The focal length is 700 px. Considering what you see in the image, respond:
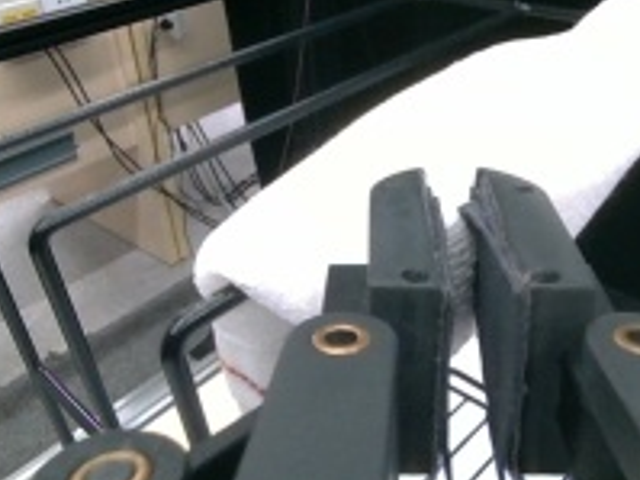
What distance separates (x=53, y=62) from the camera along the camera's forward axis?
1.332 metres

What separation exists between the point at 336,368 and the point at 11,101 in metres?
1.397

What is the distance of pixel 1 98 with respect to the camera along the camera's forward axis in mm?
1302

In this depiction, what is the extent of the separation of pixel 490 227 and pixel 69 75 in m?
1.398

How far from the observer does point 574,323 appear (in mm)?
75

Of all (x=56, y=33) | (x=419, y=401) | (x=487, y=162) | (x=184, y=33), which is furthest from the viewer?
(x=184, y=33)

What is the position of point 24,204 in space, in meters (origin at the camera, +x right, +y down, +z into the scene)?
(-0.826, -0.103, 2.037)

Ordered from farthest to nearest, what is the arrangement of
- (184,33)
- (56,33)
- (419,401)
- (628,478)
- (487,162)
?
(184,33)
(56,33)
(487,162)
(419,401)
(628,478)

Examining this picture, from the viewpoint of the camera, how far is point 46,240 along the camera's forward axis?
157mm

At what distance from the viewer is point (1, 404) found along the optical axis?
4.585 feet

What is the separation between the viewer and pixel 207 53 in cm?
156.3

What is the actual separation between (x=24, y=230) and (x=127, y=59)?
2.301 ft

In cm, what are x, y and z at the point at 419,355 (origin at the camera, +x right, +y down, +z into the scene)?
(1.2, 1.3, 8.0)

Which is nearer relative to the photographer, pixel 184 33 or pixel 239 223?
pixel 239 223

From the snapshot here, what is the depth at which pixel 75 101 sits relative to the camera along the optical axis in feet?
4.583

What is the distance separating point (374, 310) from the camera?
3.11 inches

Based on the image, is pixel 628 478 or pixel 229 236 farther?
pixel 229 236

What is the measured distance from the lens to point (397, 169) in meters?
0.104

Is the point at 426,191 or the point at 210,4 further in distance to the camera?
the point at 210,4

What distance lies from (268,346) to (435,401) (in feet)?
0.085

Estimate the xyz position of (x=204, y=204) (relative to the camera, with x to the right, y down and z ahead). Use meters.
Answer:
(-0.276, -0.088, 1.728)

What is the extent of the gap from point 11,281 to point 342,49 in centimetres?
97.2
